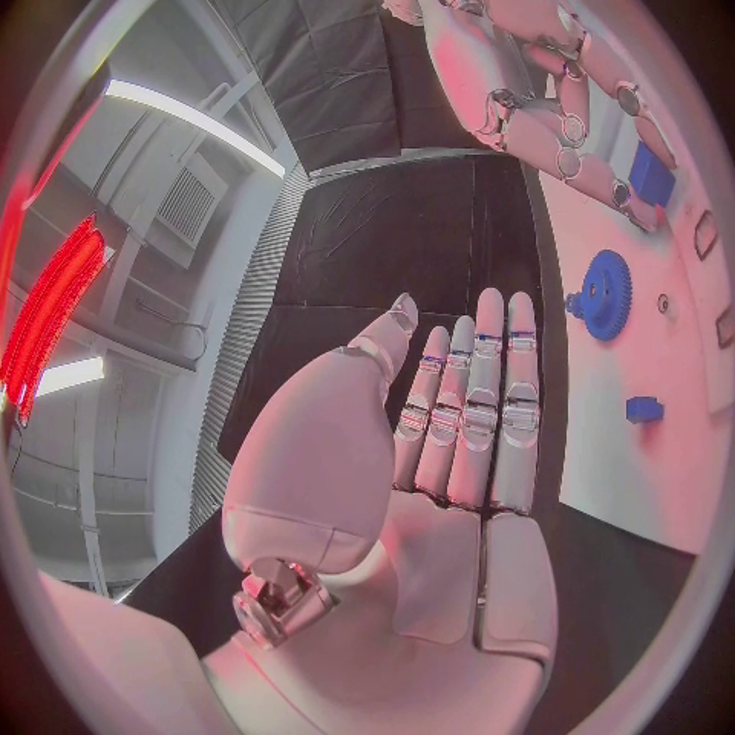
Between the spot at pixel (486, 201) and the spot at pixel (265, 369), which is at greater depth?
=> the spot at pixel (265, 369)
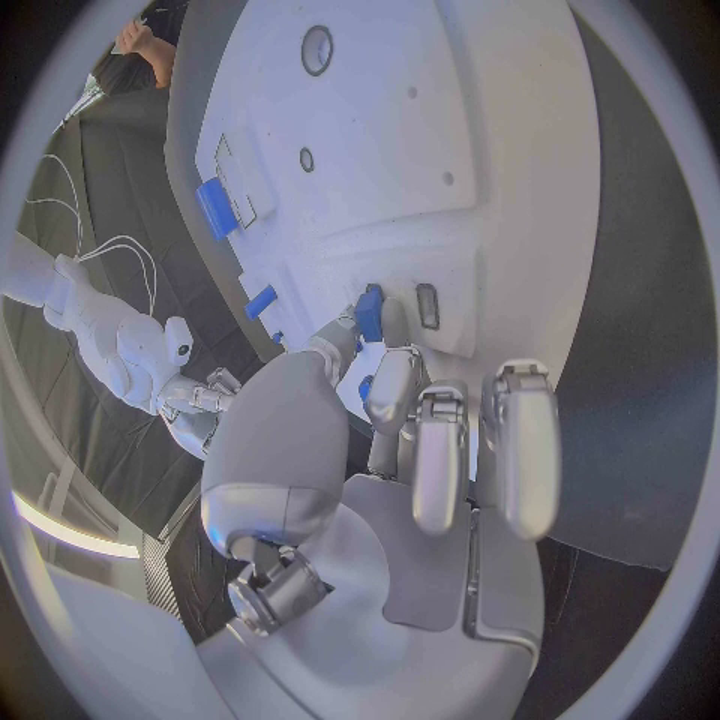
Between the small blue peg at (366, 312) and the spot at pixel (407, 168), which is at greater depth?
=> the small blue peg at (366, 312)
